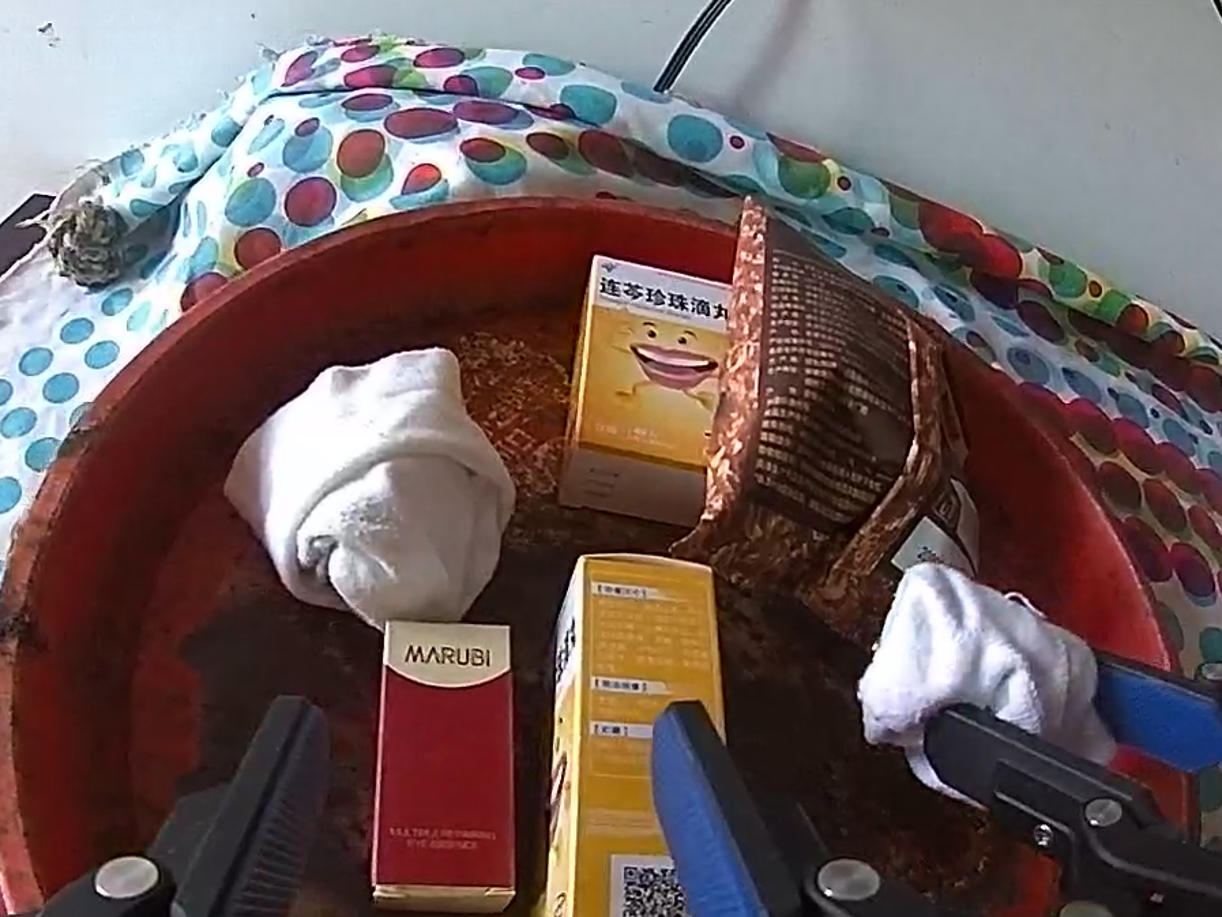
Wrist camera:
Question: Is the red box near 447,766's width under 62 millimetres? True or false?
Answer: true

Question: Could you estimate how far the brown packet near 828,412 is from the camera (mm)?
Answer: approx. 193 millimetres

